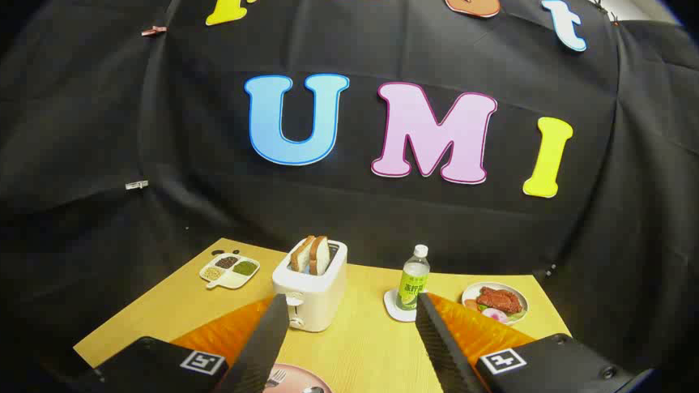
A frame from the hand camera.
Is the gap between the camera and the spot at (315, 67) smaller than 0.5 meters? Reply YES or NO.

NO

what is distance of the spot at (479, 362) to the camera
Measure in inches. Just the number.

2.6

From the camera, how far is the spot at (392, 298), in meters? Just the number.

0.648

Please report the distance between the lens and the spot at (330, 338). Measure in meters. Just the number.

0.506

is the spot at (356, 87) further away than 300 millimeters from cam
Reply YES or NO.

YES

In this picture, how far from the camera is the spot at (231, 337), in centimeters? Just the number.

9.3

